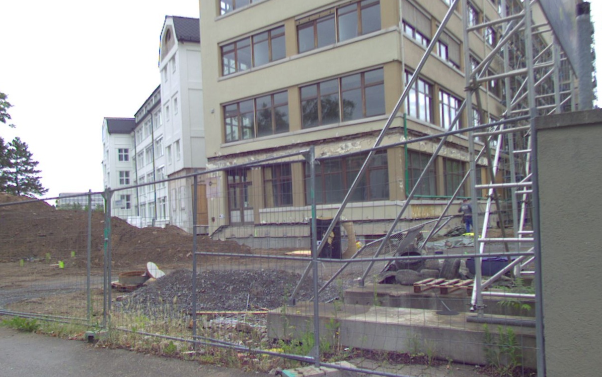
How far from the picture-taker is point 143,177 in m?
75.3

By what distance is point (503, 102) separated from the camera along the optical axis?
1691 inches

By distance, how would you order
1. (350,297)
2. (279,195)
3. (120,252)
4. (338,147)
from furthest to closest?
(279,195)
(338,147)
(120,252)
(350,297)

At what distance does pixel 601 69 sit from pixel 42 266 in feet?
68.9

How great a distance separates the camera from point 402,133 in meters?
25.6

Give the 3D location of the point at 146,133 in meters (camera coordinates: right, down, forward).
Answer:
(-23.75, -8.29, 74.30)

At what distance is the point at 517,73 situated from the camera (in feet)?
15.7

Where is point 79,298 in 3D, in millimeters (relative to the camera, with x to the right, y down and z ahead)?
(-4796, 2302, 10202)

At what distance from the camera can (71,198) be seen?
275 inches

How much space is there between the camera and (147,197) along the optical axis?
73.4 m

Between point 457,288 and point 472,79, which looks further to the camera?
point 457,288

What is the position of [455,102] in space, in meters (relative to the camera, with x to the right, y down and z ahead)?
(10.06, -5.48, 34.52)

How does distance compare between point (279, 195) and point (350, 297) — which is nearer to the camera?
point (350, 297)

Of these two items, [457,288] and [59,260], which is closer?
[457,288]

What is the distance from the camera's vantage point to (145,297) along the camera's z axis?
9.17 metres

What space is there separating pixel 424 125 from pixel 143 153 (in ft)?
183

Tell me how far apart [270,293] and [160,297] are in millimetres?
2246

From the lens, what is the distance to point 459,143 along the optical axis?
33.7 metres

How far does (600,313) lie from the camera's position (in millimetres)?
5706

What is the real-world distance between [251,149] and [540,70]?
1023 inches

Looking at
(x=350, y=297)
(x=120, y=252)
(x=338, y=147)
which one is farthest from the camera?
(x=338, y=147)

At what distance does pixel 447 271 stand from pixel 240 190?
2364cm

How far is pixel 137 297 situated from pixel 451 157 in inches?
1038
